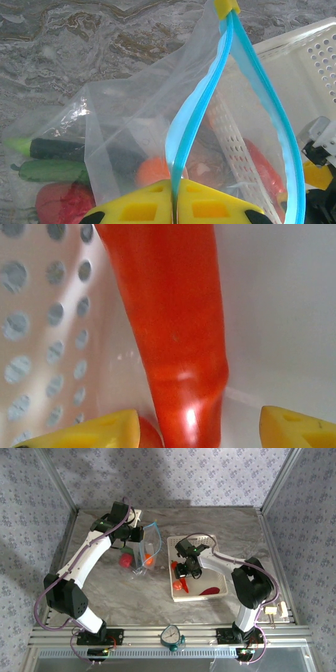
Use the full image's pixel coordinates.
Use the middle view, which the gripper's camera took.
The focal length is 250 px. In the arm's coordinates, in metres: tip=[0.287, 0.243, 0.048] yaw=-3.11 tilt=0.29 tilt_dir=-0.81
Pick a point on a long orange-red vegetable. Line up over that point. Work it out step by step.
Long orange-red vegetable: at (161, 289)
Where the gripper would land: (202, 412)
Error right in the picture: about -0.010 m
Error up in the picture: about 0.049 m
Picture right, in the arm's axes = (cos(yaw), sin(yaw)) = (cos(-3.11), sin(-3.11)) = (-1.000, -0.032)
Picture up, in the arm's axes = (-sin(yaw), cos(yaw)) = (0.032, -1.000)
Move = error right * picture right + error up * picture up = -0.010 * (-1.000, -0.032) + 0.049 * (0.032, -1.000) = (0.012, -0.049) m
New position = tip + move = (0.287, 0.243) + (0.012, -0.049) = (0.299, 0.194) m
Distance to move = sqrt(0.012^2 + (-0.049)^2) = 0.050 m
Lined up already (within 0.02 m)? 0.050 >= 0.02, so no
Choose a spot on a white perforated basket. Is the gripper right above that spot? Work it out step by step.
White perforated basket: at (38, 301)
Where the gripper would land: (202, 412)
Error right in the picture: about -0.050 m
Error up in the picture: about 0.047 m
Picture right, in the arm's axes = (cos(yaw), sin(yaw)) = (cos(-3.11), sin(-3.11)) = (-1.000, -0.032)
Picture up, in the arm's axes = (-sin(yaw), cos(yaw)) = (0.032, -1.000)
Move = error right * picture right + error up * picture up = -0.050 * (-1.000, -0.032) + 0.047 * (0.032, -1.000) = (0.052, -0.045) m
New position = tip + move = (0.287, 0.243) + (0.052, -0.045) = (0.339, 0.198) m
Distance to move = sqrt(0.052^2 + (-0.045)^2) = 0.069 m
Lined up (within 0.02 m)? 0.069 >= 0.02, so no
